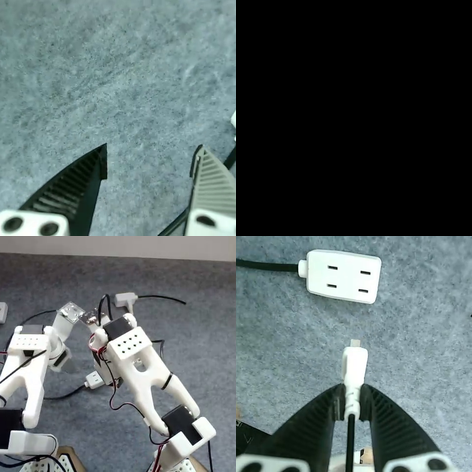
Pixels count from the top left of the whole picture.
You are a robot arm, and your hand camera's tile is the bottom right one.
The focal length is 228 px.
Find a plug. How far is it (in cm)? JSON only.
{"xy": [353, 363], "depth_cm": 13.4}
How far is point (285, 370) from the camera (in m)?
0.222
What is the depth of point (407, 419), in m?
0.100
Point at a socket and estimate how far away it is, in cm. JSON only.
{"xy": [343, 276], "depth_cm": 16.5}
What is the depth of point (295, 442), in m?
0.084
